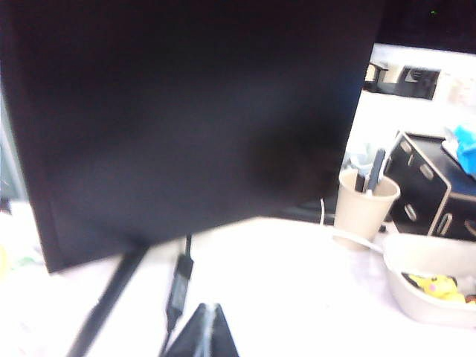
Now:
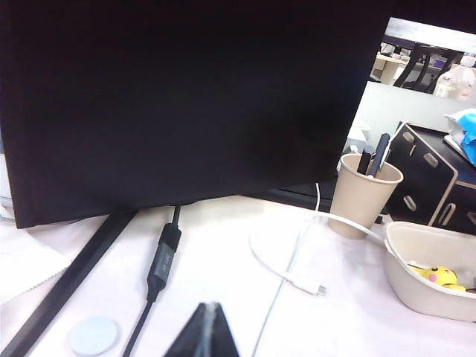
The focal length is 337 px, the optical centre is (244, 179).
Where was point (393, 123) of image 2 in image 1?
[393, 131]
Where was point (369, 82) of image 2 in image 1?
[364, 93]
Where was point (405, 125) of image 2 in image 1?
[403, 134]
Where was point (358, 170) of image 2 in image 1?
[356, 188]
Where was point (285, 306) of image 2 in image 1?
[294, 325]
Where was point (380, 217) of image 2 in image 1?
[383, 226]
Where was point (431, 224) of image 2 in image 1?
[430, 234]
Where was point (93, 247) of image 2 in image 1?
[116, 281]
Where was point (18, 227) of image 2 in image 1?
[49, 271]
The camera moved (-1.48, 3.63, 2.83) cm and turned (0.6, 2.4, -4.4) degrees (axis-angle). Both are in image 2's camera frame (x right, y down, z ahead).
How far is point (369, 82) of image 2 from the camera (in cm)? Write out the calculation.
In image 1: (364, 93)
Lens distortion: small
Without the rotation = (364, 93) rotated by (-0.6, -2.4, 4.4) degrees = (354, 107)
Shift in y = 107 - 82 = 25 px
Pixels from centre = 107 - 179 = -72 px
Depth = (focal length * move down - pixels from centre * move ahead) / shift = (337 * 3.63 - (-72) * 2.83) / 25 = (1223.31 - (-203.76)) / 25 = 1427.07 / 25 = 57.1 cm
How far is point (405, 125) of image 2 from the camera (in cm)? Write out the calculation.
In image 1: (403, 134)
Lens distortion: small
Without the rotation = (403, 134) rotated by (-0.6, -2.4, 4.4) degrees = (389, 150)
Shift in y = 150 - 125 = 25 px
Pixels from centre = 150 - 179 = -29 px
Depth = (focal length * move down - pixels from centre * move ahead) / shift = (337 * 3.63 - (-29) * 2.83) / 25 = (1223.31 - (-82.07)) / 25 = 1305.38 / 25 = 52.2 cm
